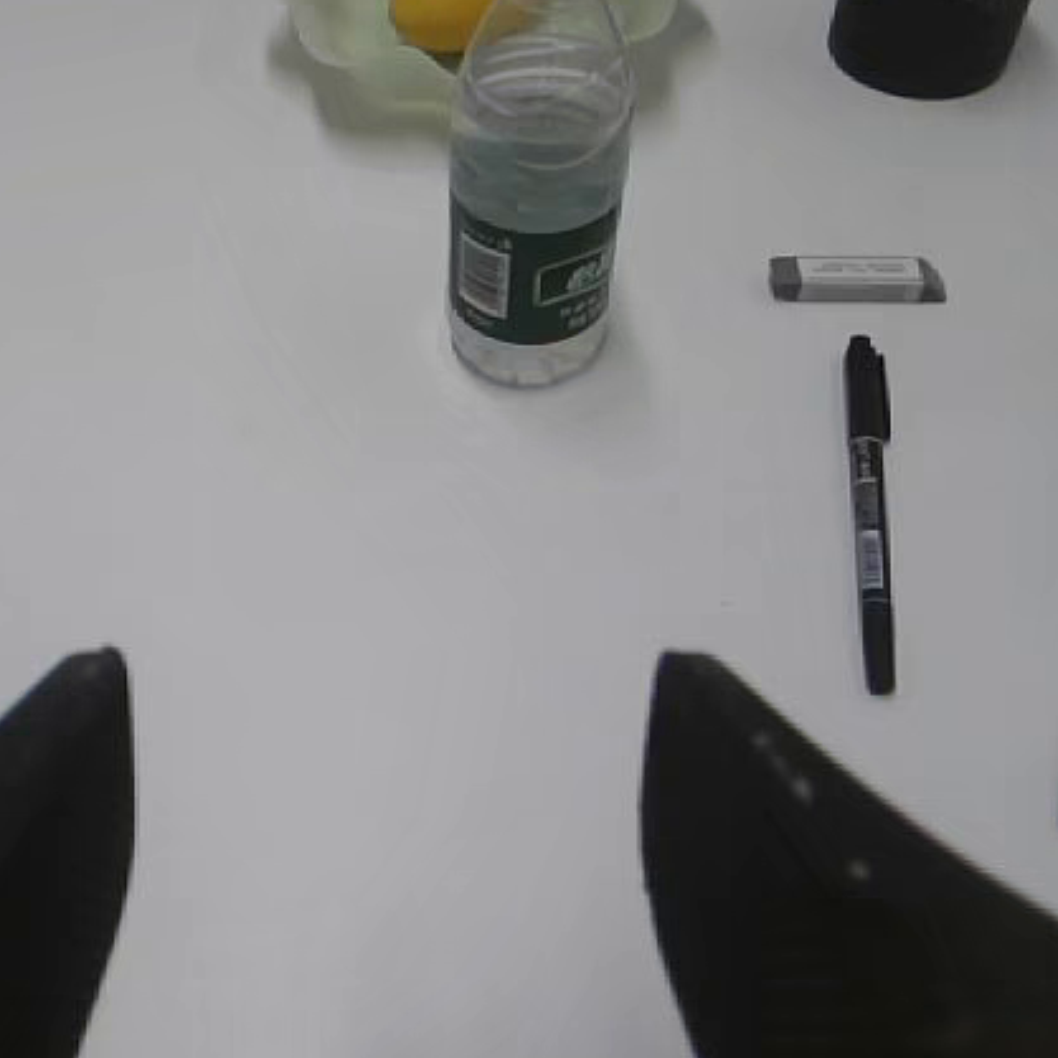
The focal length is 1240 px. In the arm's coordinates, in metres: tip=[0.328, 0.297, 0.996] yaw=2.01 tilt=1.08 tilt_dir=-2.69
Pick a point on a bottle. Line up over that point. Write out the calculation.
Bottle: pixel (544, 82)
Where the gripper would land: below the picture
Error right in the picture ≈ 0.047 m
Error up in the picture ≈ 0.261 m
Picture right, in the arm's axes = (cos(yaw), sin(yaw)) = (cos(2.01), sin(2.01)) = (-0.425, 0.905)
Picture up, in the arm's axes = (-sin(yaw), cos(yaw)) = (-0.905, -0.425)
Move = error right * picture right + error up * picture up = 0.047 * (-0.425, 0.905) + 0.261 * (-0.905, -0.425) = (-0.256, -0.068) m
Goal = tip + move = (0.328, 0.297) + (-0.256, -0.068) = (0.072, 0.229) m
Length of the move = sqrt((-0.256)^2 + (-0.068)^2) = 0.265 m
Lined up to begin with (within 0.02 m)? 0.265 >= 0.02, so no
